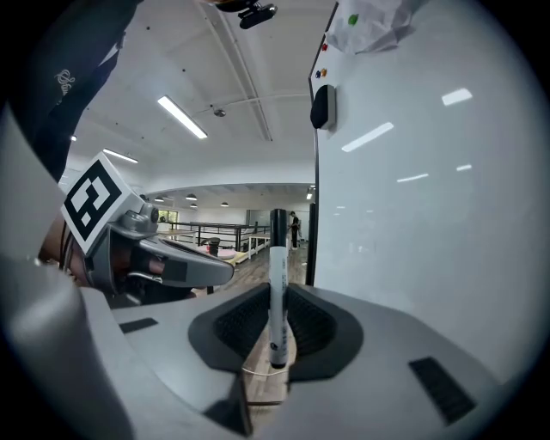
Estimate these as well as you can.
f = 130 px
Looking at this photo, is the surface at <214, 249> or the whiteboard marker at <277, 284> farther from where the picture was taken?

The farther one is the surface at <214, 249>.

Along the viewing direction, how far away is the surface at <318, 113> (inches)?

Depth: 10.2 inches.

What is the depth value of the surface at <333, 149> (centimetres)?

27.4 centimetres, roughly.

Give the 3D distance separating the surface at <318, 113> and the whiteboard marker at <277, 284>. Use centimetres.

36.8 centimetres or so.

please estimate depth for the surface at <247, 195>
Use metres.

About 4.470 metres.

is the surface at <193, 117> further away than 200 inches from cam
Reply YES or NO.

NO.

